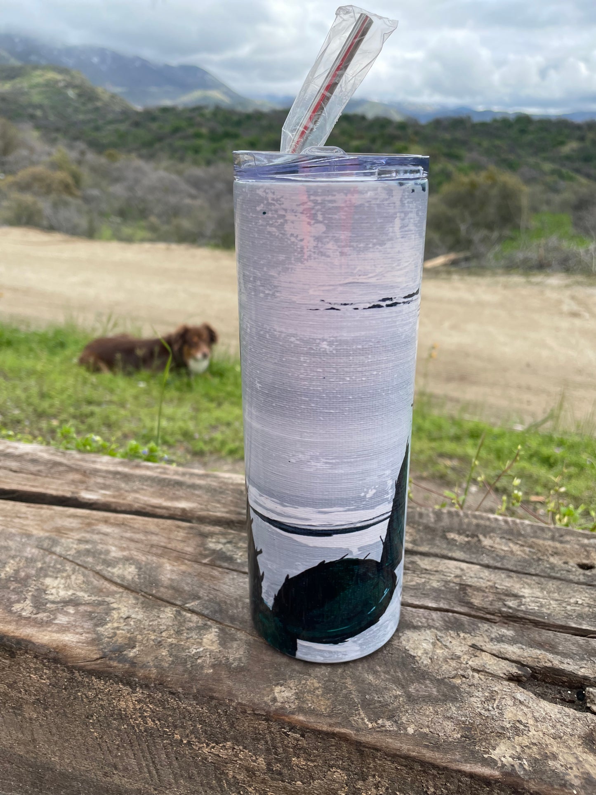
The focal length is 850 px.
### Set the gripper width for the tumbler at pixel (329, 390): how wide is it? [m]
0.066

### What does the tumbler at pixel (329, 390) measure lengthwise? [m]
0.203

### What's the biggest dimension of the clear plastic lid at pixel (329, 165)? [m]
0.071

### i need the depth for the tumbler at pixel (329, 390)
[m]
0.331

